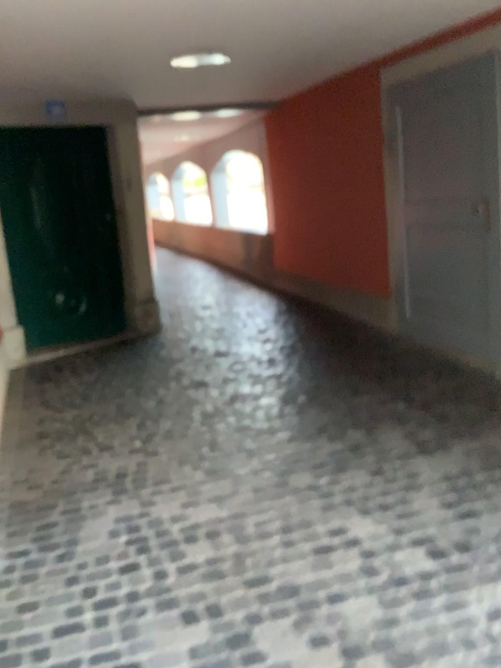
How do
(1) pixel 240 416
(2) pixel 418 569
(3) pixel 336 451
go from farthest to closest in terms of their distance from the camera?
(1) pixel 240 416 → (3) pixel 336 451 → (2) pixel 418 569

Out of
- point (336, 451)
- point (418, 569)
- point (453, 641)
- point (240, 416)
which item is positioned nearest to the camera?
point (453, 641)

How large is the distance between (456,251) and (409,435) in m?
1.51

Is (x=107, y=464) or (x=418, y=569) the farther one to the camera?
(x=107, y=464)

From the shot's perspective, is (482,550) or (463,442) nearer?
(482,550)

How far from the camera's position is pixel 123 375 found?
4.88 meters

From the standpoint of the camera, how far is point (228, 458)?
11.2 feet

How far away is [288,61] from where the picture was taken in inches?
178

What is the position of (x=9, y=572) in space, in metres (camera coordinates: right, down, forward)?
(-0.88, 0.87, 2.51)

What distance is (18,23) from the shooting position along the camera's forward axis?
307cm

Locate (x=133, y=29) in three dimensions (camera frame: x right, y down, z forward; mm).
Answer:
(-577, -1496, 3327)

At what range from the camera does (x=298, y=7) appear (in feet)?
10.4

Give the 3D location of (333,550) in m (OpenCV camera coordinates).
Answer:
(0.31, 0.80, 2.55)

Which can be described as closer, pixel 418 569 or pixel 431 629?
pixel 431 629

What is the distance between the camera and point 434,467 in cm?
317

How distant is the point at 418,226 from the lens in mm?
4833

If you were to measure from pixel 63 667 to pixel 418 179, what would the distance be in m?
3.82

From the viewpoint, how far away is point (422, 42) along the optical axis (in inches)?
165

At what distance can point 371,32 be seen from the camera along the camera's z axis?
12.5 ft

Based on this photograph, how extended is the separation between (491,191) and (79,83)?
2.77 meters

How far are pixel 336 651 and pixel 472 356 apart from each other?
9.35 feet

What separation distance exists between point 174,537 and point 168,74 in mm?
3176

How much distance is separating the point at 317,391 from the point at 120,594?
2.27 metres
